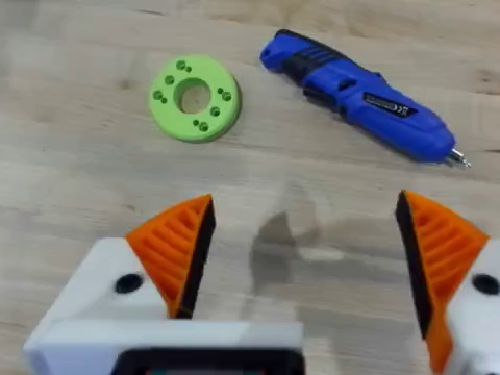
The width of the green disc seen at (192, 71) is 9.1 cm.
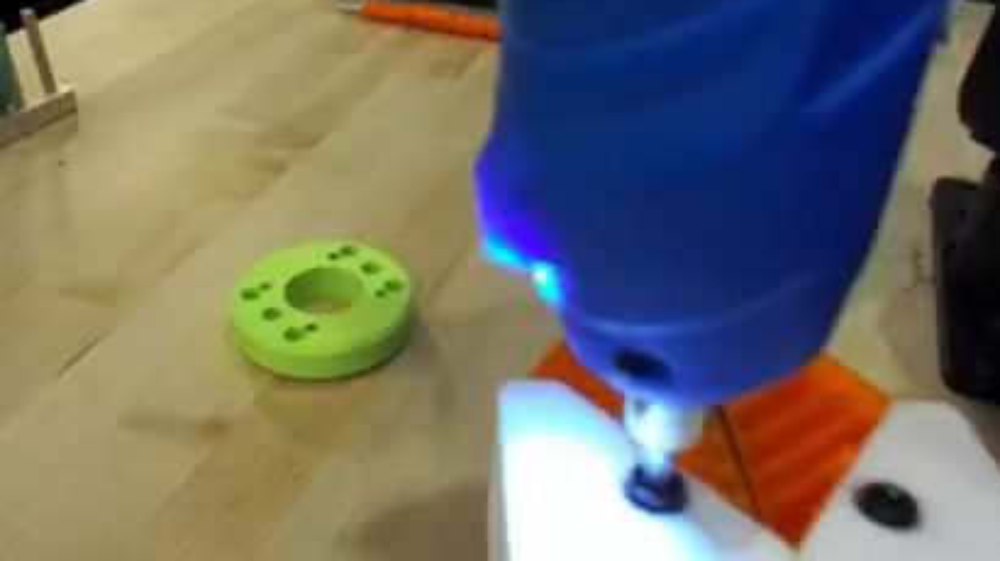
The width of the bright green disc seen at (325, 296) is 8.5 cm.
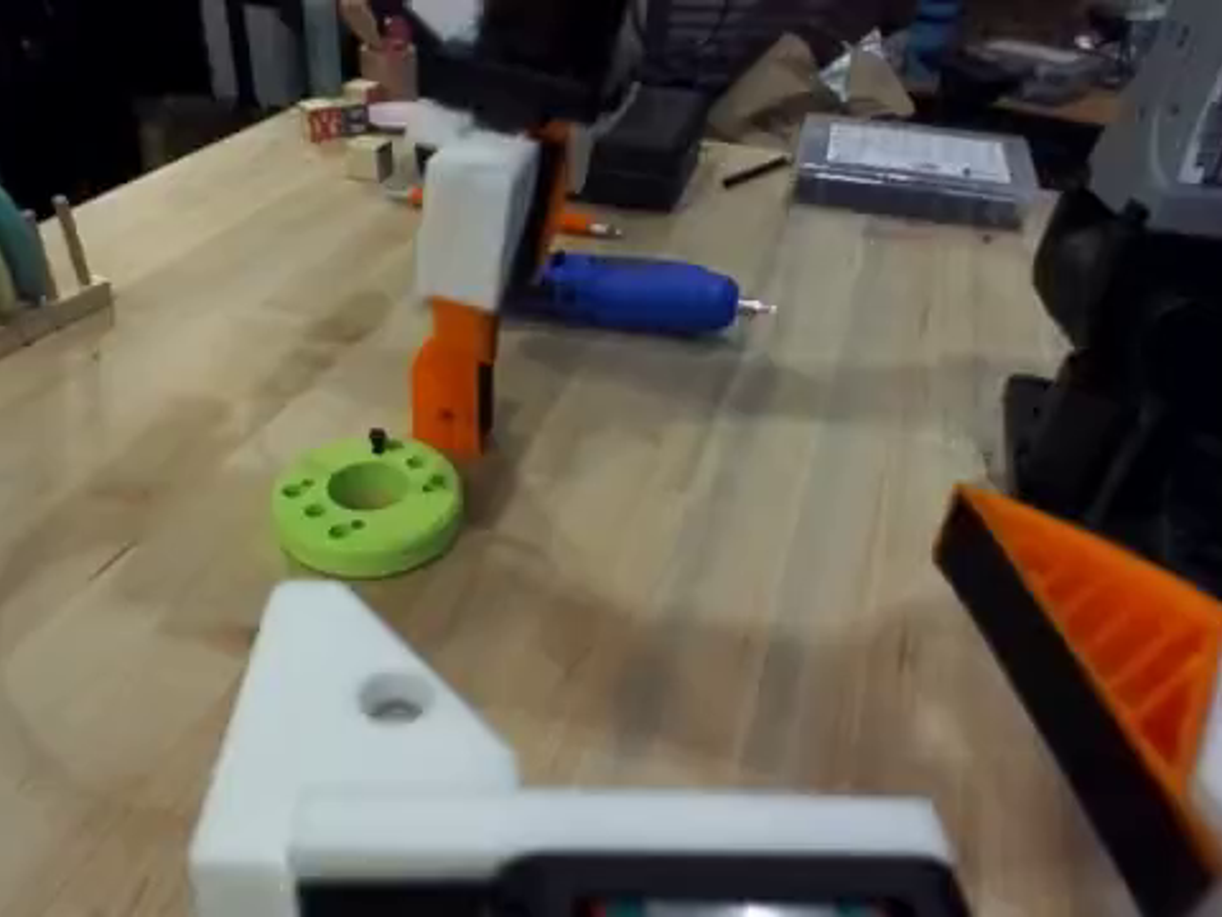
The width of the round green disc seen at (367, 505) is 8.4 cm.
